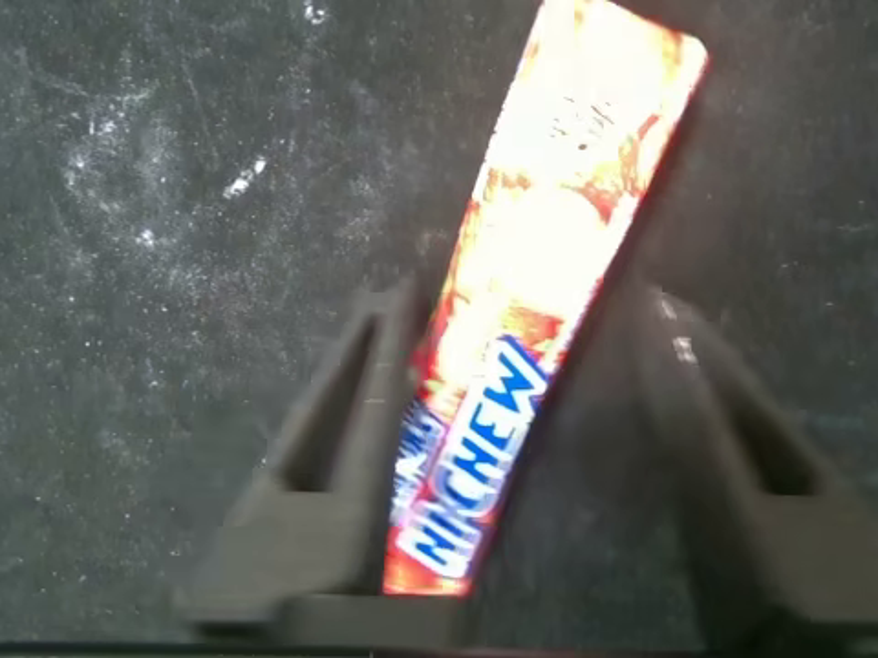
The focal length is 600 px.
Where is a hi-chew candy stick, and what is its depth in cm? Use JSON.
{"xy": [610, 70], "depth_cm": 9.8}
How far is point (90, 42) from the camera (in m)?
0.119
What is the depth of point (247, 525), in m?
0.071
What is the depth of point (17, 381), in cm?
13.5
